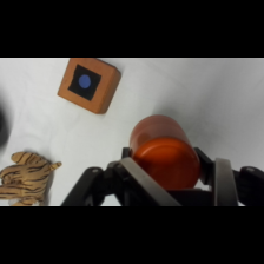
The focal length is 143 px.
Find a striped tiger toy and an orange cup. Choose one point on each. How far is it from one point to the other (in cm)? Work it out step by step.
Striped tiger toy: pixel (24, 177), depth ≈ 26.5 cm
Orange cup: pixel (162, 150), depth ≈ 12.0 cm
Gap in the image plane ≈ 23.7 cm
Depth gap = 26.5 - 12.0 = 14.5 cm
Distance = √(gap in the image plane² + depth gap²) = √(23.7² + 14.5²) = 27.8 cm
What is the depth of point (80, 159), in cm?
31.0
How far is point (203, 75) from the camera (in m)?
0.26
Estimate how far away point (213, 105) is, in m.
0.26
